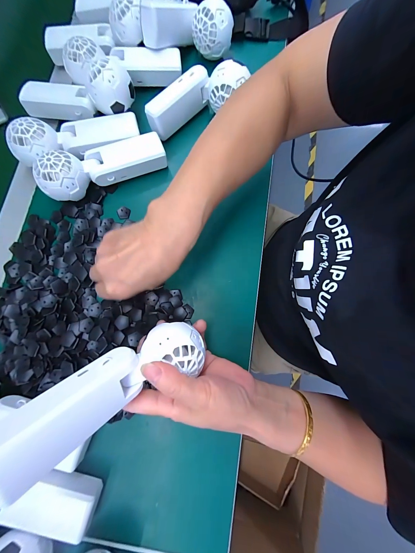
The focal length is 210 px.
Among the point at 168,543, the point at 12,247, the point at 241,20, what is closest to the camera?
the point at 168,543

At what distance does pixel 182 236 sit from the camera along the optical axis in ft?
0.679

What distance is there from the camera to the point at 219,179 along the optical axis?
0.204m

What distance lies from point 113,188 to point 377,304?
346 millimetres

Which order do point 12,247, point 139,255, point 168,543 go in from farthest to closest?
point 12,247 > point 168,543 > point 139,255

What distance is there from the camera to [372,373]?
0.538 ft

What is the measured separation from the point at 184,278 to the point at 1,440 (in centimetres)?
21.5

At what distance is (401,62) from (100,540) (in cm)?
52.0

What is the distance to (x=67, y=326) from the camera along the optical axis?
0.886 ft

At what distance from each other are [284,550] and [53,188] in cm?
105.1

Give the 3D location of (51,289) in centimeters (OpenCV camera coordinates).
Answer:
(-20.4, 1.7, 28.0)

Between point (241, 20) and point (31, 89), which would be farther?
point (241, 20)

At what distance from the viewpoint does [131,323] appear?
0.915 ft

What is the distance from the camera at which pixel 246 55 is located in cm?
38.6

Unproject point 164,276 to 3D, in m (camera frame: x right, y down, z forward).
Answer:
(-0.044, 0.000, 0.219)

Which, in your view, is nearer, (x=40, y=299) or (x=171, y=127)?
(x=40, y=299)

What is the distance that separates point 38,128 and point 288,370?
1.886 ft

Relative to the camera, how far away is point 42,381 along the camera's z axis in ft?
0.842

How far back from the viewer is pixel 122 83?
29.0 cm

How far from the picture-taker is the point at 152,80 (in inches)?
13.32

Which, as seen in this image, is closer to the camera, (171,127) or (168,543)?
(168,543)

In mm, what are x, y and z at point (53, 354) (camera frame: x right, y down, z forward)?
(-187, 95, 259)

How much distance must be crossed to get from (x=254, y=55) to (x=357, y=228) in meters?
0.415
